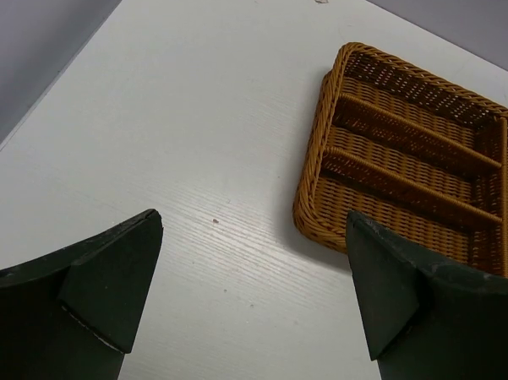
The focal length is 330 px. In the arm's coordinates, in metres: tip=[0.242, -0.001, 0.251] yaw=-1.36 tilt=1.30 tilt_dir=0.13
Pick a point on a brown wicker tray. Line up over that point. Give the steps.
Brown wicker tray: at (412, 151)
Spot straight below the gripper: (201, 279)
Gap right in the picture ≈ 0.288 m
Gap up in the picture ≈ 0.187 m
Picture right, in the arm's axes = (cos(yaw), sin(yaw)) = (cos(-1.36), sin(-1.36)) = (0.209, -0.978)
Picture up, in the arm's axes = (-sin(yaw), cos(yaw)) = (0.978, 0.209)
Move = gap right × picture right + gap up × picture up = 0.288 × (0.209, -0.978) + 0.187 × (0.978, 0.209) = (0.243, -0.243) m
New position = tip + move = (0.242, -0.001) + (0.243, -0.243) = (0.485, -0.244) m
Length of the move = √(0.243² + (-0.243)²) = 0.344 m
Lined up already (within 0.02 m)? 0.344 ≥ 0.02, so no
